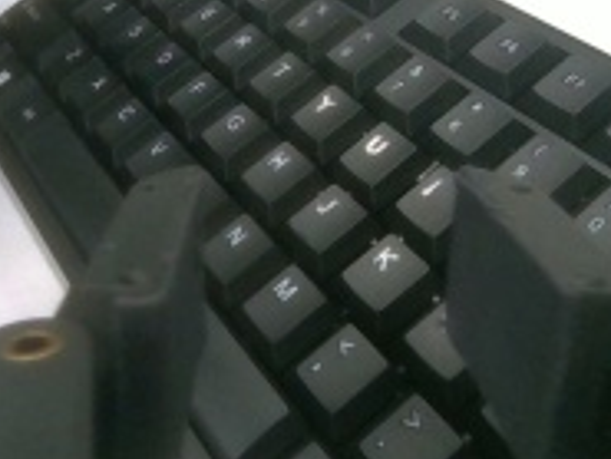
The distance between the lens and point (31, 361) is 6 cm.
The range from the camera to point (549, 378) is 7 cm.
Point (602, 348) appears at a camera distance of 7 cm.
The distance from the camera to point (559, 120) is 16 cm.
